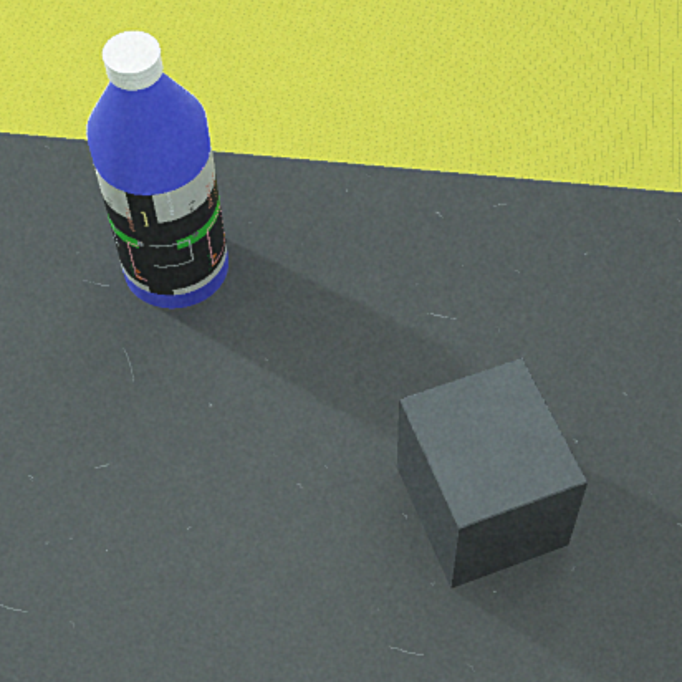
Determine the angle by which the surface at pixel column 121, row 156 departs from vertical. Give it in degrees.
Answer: 29°
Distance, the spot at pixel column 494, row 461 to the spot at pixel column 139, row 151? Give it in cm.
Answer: 25.7 cm
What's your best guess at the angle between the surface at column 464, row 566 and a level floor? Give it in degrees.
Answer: 90°
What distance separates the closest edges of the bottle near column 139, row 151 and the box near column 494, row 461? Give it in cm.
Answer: 17.2 cm
